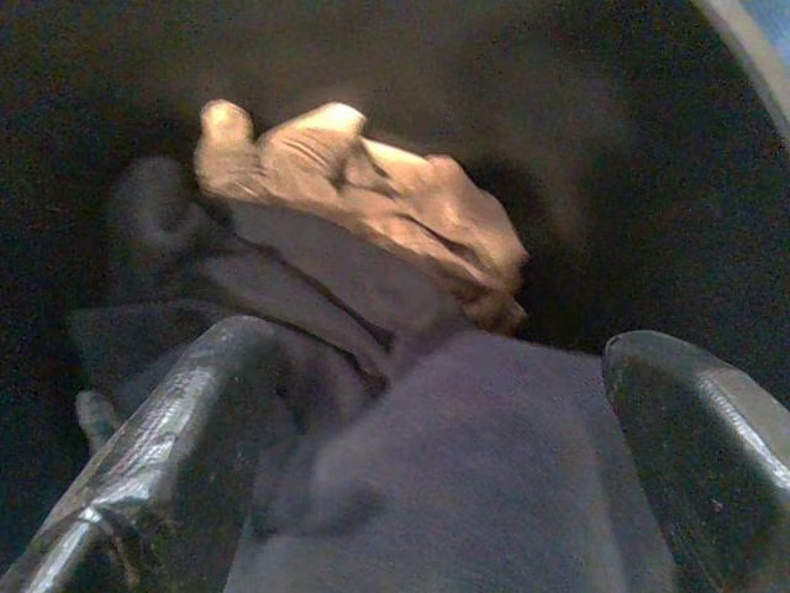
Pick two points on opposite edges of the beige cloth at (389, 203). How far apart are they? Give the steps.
True size: about 19.8 cm
Opposite edges: (201, 113), (519, 266)
Size in pixels = sqrt((519 - 201)^2 + (266 - 113)^2) = 353 px
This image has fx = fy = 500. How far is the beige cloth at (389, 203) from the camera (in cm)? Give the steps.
Distance from the camera = focal length * true size / size in pixels = 500 * 19.8 / 353 = 28.0 cm
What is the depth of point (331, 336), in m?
0.248
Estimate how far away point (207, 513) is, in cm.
6.6
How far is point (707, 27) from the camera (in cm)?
12.7
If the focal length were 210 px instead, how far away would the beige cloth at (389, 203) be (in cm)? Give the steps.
Distance from the camera = focal length * true size / size in pixels = 210 * 19.8 / 353 = 11.8 cm
